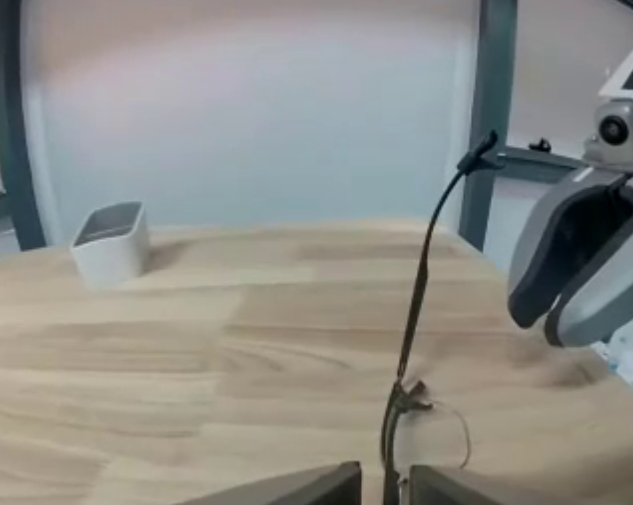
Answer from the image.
counter pixel: <122, 396>
larger camera distance the spot at <422, 60> or the spot at <492, 294>: the spot at <422, 60>
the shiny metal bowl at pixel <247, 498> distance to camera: shiny metal bowl not visible
